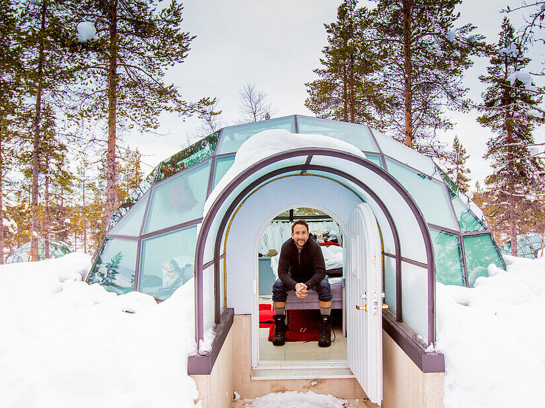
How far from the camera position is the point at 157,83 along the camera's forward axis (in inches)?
471

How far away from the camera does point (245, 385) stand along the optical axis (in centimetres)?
419

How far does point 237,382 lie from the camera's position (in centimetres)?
421

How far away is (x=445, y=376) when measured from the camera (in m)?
2.61

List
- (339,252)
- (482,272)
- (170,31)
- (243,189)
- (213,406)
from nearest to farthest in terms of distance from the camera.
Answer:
(213,406) → (243,189) → (482,272) → (339,252) → (170,31)

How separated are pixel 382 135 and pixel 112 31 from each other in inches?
405

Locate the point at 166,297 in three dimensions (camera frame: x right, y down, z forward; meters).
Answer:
(-1.38, 1.22, 4.38)

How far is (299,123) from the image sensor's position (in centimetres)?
558

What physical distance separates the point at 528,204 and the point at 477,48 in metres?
7.18

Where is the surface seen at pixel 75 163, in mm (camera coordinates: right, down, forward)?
(-8942, -1837, 15655)

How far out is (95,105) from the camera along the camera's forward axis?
11652 millimetres

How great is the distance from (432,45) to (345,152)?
12716 millimetres

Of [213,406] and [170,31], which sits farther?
[170,31]

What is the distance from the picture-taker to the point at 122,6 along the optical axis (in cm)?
1166

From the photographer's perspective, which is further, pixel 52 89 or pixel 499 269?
pixel 52 89

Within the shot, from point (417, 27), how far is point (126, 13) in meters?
10.5

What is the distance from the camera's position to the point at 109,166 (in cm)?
1162

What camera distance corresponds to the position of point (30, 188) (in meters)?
14.9

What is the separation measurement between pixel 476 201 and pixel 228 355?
1759cm

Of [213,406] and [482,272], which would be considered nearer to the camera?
[213,406]

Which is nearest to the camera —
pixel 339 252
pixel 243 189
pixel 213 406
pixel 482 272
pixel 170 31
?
pixel 213 406

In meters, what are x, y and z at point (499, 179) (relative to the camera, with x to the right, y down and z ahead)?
(10.29, -1.10, 14.87)

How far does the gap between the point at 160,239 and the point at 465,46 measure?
1332 centimetres
